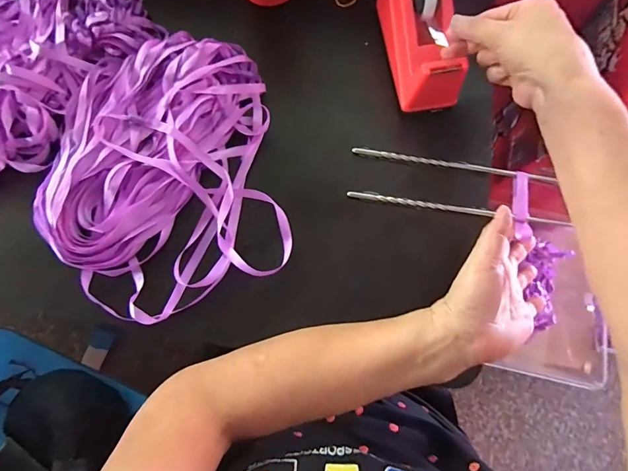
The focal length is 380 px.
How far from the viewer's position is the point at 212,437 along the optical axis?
0.287 meters

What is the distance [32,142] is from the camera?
0.391 meters

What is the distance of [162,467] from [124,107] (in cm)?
34.1

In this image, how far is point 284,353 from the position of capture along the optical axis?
1.064 feet

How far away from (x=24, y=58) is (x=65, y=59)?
0.040 meters

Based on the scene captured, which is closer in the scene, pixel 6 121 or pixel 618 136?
pixel 618 136

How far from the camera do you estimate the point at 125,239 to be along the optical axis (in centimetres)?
37.8

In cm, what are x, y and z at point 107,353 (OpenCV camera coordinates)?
(-59.0, 33.1, 108.4)

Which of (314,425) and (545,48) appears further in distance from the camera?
(314,425)

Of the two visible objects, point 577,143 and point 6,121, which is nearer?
point 577,143

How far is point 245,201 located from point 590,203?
298 millimetres

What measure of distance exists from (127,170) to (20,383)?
56.0cm

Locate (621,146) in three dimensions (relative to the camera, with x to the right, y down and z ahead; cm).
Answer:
(21.0, -6.3, 27.2)

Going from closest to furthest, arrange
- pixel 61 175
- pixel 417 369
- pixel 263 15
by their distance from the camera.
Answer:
pixel 417 369
pixel 61 175
pixel 263 15

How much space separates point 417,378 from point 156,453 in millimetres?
206

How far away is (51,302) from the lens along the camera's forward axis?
1.235 metres

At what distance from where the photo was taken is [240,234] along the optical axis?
15.61 inches

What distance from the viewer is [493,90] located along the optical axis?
0.412 metres

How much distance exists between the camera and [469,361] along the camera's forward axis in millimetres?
336

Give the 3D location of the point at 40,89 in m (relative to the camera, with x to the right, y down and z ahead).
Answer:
(-0.303, -0.162, 0.395)

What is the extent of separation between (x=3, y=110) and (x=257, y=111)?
272mm

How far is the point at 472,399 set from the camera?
1118 mm

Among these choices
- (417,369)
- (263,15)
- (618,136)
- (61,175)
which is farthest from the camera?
(263,15)
